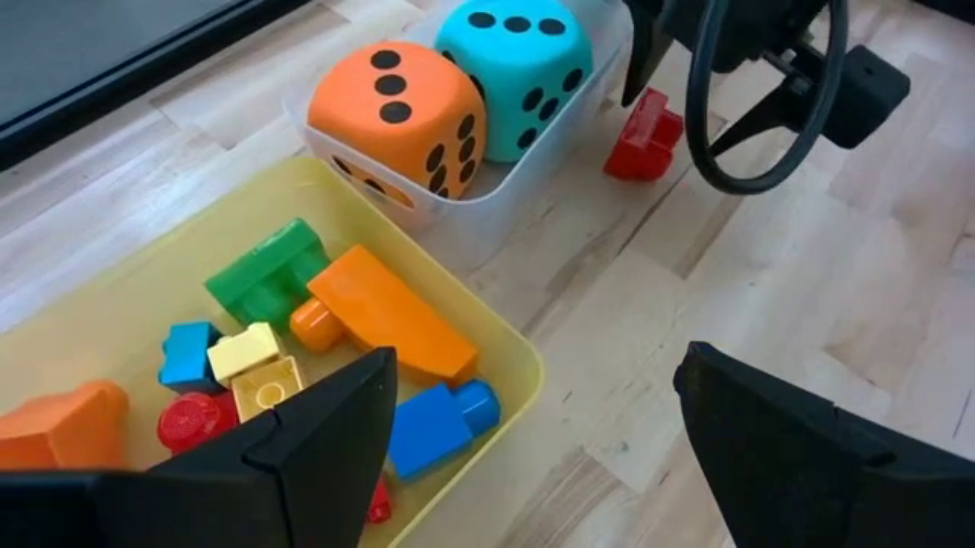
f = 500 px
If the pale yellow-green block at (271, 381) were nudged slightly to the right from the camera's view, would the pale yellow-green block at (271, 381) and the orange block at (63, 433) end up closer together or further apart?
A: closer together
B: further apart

B

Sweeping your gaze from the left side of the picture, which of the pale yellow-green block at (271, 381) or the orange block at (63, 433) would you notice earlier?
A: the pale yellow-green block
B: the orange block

B

